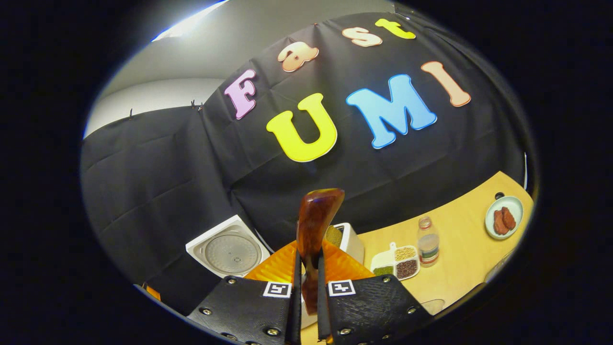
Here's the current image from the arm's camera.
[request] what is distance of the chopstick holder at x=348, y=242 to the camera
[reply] approximately 412 mm
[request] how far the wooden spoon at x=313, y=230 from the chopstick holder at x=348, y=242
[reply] approximately 393 mm
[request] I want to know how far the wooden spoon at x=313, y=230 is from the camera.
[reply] approximately 90 mm
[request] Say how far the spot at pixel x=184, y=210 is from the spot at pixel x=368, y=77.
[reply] approximately 1508 mm
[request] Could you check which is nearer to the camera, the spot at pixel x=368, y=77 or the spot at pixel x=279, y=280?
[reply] the spot at pixel x=279, y=280
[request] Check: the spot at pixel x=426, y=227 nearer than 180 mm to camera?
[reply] no
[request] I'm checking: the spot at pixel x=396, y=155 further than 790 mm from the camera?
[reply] no
